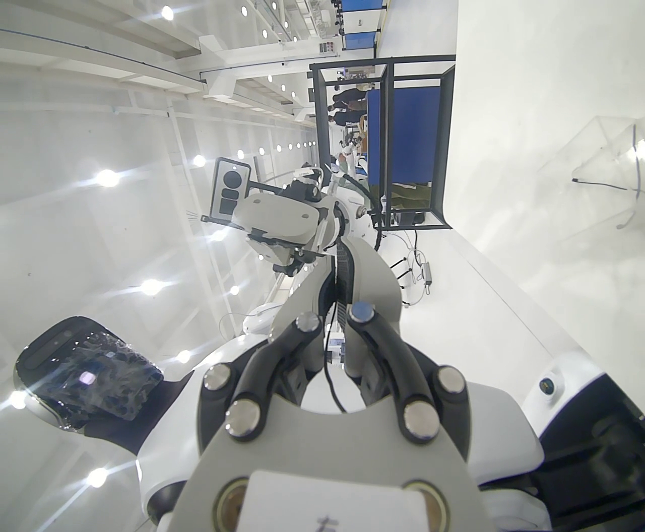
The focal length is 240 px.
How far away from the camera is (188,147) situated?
4.386 meters

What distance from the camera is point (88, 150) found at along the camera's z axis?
2961 mm

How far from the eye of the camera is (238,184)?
0.862 ft

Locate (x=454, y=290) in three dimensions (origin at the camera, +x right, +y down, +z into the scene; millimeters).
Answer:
(1106, 335, 2166)

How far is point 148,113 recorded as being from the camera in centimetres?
368.0

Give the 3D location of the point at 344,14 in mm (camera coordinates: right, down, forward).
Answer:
(227, -4478, 4304)

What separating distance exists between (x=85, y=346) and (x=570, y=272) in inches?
29.85

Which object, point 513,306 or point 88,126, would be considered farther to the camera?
point 88,126

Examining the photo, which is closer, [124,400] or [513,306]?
[124,400]

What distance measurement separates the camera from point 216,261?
16.301 feet

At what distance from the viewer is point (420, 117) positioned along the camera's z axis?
1.513 metres

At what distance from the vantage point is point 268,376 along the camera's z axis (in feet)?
0.229

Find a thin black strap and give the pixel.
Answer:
(327,358)

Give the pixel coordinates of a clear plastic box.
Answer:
(599, 165)

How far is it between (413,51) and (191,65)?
4.093 m

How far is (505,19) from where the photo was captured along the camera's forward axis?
0.373 m

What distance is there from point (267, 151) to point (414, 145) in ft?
18.925

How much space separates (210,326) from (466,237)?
17.504ft
